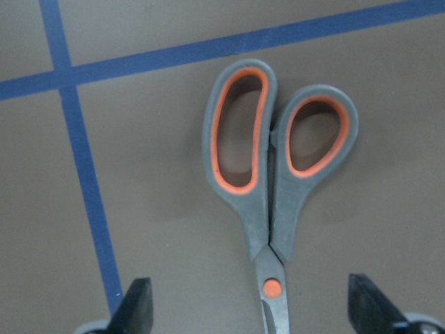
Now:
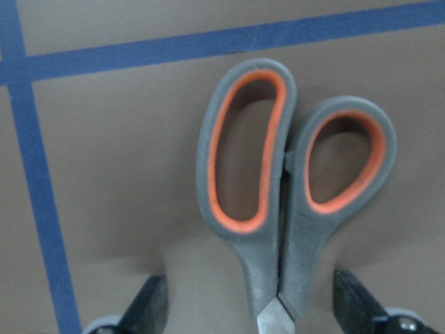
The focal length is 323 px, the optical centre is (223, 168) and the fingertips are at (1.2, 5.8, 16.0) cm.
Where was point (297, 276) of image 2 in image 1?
[283, 227]
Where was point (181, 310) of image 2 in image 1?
[194, 258]
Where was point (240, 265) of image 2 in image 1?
[238, 220]
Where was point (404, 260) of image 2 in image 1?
[372, 214]
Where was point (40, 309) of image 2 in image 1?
[87, 260]
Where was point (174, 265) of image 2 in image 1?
[188, 222]
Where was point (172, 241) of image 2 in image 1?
[185, 204]
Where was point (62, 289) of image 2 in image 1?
[103, 244]
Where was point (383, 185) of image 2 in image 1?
[348, 153]
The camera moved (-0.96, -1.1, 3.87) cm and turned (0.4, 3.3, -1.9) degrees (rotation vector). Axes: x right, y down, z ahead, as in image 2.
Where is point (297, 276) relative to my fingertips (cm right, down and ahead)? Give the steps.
Same point in image 1: (283, 227)
Lens distortion: small
Corrected for the turn = (283, 227) rotated by (-0.4, -3.3, 1.9) degrees = (262, 230)
Parallax in y = 230 - 276 = -46 px
Pixels from centre = 230 - 168 = 62 px
Depth = (focal length * move down - pixels from centre * move ahead) / parallax = (323 * (-1.1) - 62 * 3.87) / (-46) = (-355.3 - 239.94) / (-46) = -595.24 / (-46) = 12.9 cm
Right of the camera = (x - centre x) * depth / focal length = (297 - 223) * 12.9 / 323 = 3.0 cm
Down from the camera = (y - centre y) * depth / focal length = (276 - 168) * 12.9 / 323 = 4.3 cm
Offset = (right, down, depth) - fingertips = (3.0, 4.3, 12.9) - (1.2, 5.8, 16.0) = (1.8, -1.5, -3.1) cm
Is that point where the fingertips would close? maybe
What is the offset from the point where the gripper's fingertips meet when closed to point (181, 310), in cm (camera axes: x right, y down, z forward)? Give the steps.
Same point in image 1: (194, 258)
Lens distortion: small
Corrected for the turn = (194, 258) rotated by (-0.4, -3.3, 1.9) degrees = (172, 260)
Parallax in y = 260 - 310 = -50 px
Pixels from centre = 260 - 168 = 92 px
Depth = (focal length * move down - pixels from centre * move ahead) / parallax = (323 * (-1.1) - 92 * 3.87) / (-50) = (-355.3 - 356.04) / (-50) = -711.34 / (-50) = 14.2 cm
Right of the camera = (x - centre x) * depth / focal length = (181 - 223) * 14.2 / 323 = -1.8 cm
Down from the camera = (y - centre y) * depth / focal length = (310 - 168) * 14.2 / 323 = 6.2 cm
Offset = (right, down, depth) - fingertips = (-1.8, 6.2, 14.2) - (1.2, 5.8, 16.0) = (-3.0, 0.4, -1.8) cm
Is that point where the fingertips would close? maybe
